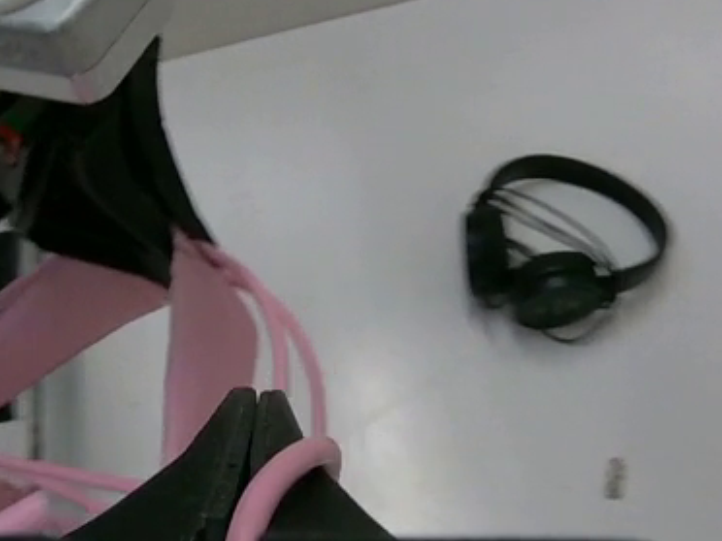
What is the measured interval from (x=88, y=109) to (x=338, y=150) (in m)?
0.51

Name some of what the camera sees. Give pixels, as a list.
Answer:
- cable [268, 497]

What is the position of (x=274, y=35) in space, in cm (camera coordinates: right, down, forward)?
(-9.4, -25.3, 82.8)

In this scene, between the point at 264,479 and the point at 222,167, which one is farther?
the point at 222,167

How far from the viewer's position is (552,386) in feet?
1.91

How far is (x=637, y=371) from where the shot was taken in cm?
58.3

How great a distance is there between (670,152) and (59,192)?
577 mm

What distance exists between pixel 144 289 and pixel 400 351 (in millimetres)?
311

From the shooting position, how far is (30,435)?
58.8 cm

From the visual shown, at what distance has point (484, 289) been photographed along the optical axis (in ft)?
1.95

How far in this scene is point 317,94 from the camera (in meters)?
0.77

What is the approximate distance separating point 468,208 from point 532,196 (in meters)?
0.09

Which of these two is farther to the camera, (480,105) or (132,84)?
(480,105)

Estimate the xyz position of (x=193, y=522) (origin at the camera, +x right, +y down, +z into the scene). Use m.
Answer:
(-0.018, 0.027, 0.080)

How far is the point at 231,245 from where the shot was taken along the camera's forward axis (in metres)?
0.68

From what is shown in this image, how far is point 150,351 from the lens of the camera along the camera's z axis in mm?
628

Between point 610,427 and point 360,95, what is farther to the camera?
point 360,95

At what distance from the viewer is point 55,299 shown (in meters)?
0.32
